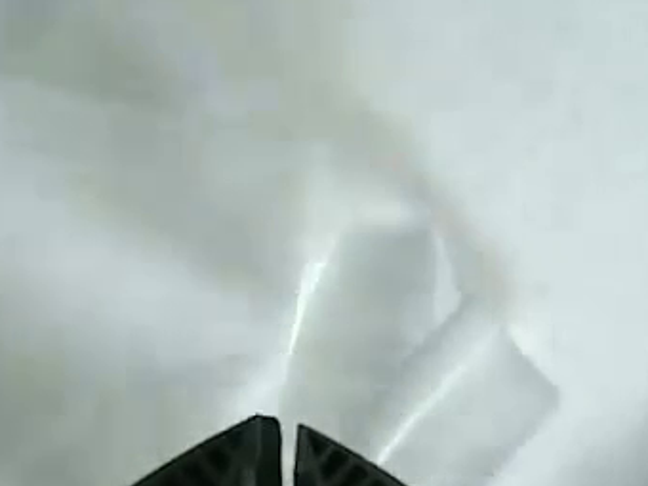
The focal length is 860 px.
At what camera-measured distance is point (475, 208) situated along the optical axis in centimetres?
15.7

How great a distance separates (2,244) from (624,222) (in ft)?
0.372

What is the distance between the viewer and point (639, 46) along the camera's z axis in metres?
0.150

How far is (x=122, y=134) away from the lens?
152 millimetres

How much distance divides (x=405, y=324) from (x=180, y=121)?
0.056 meters

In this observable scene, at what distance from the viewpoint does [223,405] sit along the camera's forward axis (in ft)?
0.549

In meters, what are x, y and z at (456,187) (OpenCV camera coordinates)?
(0.024, -0.010, 0.156)

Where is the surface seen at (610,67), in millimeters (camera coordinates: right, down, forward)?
(49, -30, 150)

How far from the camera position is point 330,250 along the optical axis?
15.9 cm

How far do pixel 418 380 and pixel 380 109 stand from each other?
52 mm

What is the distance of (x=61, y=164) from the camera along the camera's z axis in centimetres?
15.4

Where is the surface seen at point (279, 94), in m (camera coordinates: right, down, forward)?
(-0.008, -0.025, 0.151)

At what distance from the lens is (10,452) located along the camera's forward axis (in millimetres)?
170

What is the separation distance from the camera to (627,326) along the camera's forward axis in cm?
16.3

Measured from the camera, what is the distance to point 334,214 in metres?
0.157

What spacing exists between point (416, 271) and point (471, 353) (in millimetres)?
20

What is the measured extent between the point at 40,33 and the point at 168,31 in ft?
0.069

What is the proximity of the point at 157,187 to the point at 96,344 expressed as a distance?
0.110ft
